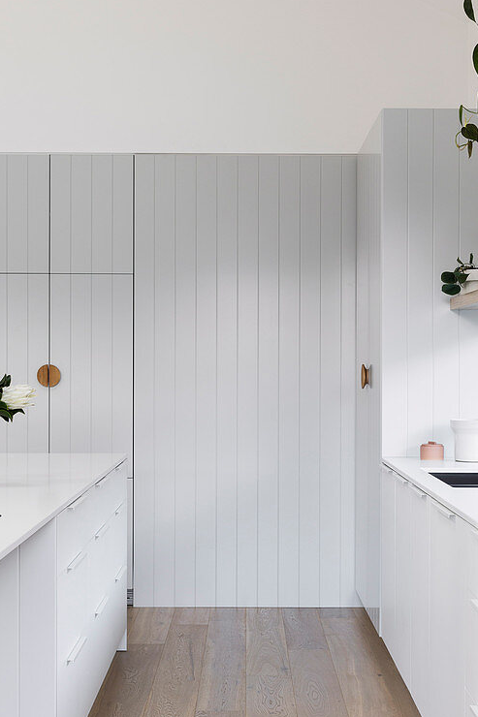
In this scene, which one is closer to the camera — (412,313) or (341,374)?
(412,313)

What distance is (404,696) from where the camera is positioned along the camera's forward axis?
10.3ft

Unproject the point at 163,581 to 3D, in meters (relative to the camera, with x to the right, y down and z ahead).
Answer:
(-0.39, 1.15, 4.41)

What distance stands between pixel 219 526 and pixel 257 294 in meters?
1.21

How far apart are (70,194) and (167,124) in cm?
61

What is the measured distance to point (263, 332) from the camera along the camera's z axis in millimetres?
4449

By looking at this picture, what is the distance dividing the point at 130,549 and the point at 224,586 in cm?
52

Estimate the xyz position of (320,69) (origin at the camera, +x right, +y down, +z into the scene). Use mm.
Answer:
(421, -1486, 4493)

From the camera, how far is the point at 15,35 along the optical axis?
456 centimetres

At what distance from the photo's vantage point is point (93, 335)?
4.45 meters

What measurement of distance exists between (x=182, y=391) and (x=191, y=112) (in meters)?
1.44

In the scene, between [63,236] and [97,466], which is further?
[63,236]

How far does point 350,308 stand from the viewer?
4.44 metres

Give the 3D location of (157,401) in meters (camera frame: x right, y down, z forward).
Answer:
(-0.42, 0.22, 4.44)

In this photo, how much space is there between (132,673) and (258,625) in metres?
0.83

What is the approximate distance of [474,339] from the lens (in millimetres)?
3529

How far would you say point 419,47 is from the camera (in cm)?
447

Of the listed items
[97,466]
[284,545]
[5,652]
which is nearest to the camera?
[5,652]

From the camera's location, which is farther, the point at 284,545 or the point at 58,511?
the point at 284,545

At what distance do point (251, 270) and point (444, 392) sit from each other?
1.35 m

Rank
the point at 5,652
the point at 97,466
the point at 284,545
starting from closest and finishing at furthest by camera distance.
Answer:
the point at 5,652 < the point at 97,466 < the point at 284,545

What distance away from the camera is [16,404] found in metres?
2.81

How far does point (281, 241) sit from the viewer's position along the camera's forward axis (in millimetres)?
4449
